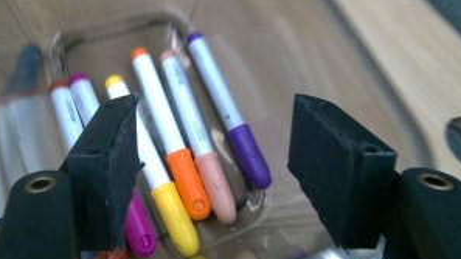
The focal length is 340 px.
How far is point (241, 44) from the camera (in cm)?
30.0
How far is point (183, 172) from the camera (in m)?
0.225
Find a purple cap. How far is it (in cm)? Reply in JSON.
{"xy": [242, 138], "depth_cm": 24.2}
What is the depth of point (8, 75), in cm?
26.0
